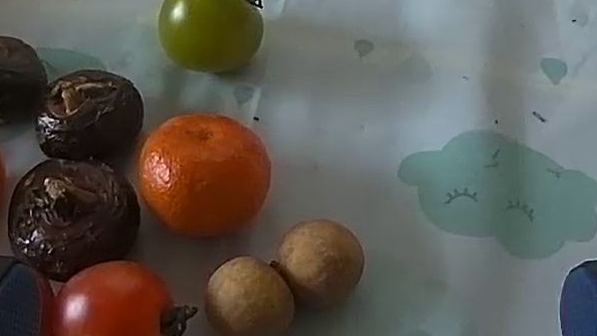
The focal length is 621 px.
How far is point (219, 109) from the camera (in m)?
0.218
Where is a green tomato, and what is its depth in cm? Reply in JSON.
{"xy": [211, 21], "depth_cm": 20.8}
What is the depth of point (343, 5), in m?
0.250
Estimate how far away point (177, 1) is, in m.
0.211
